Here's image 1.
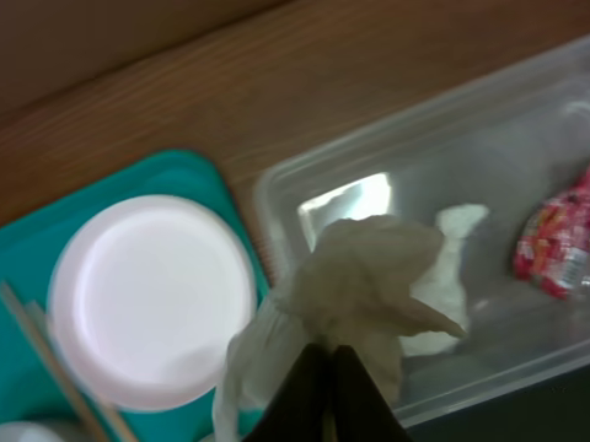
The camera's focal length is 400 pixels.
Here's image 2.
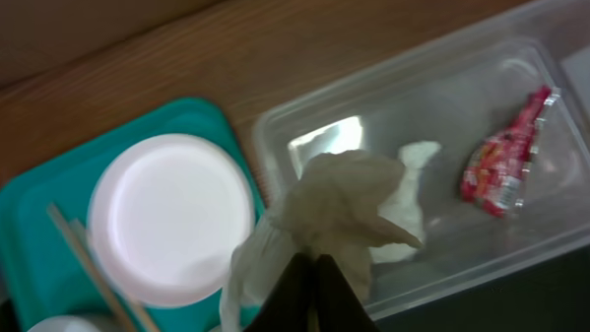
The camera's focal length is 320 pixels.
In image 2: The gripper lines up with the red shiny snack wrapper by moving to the right.
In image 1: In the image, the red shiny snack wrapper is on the right.
